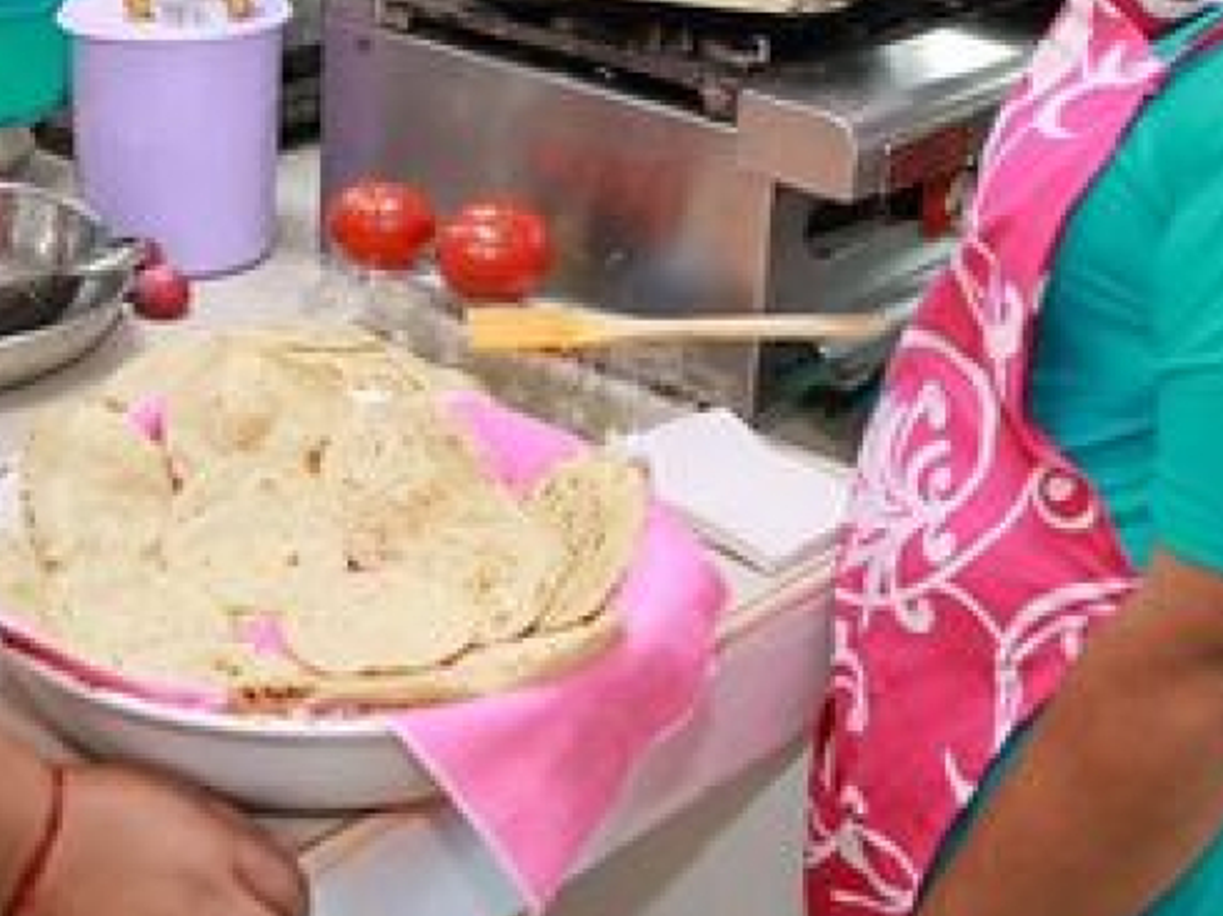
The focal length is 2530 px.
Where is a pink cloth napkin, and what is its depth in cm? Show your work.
Pixel: (586, 709)
Edge pixels: (528, 904), (581, 441)
Span in the image = √((581 - 528)² + (904 - 441)²) = 466 px
Actual span ≈ 21.1 cm
Depth = focal length · actual span / span in the image = 2530 · 21.1 / 466 = 114.6 cm
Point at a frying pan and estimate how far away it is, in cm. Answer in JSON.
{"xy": [646, 8], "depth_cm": 157.7}
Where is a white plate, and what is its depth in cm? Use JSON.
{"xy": [191, 734], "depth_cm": 108.8}
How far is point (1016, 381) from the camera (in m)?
1.151
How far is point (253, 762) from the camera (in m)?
1.095
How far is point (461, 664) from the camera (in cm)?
113.0
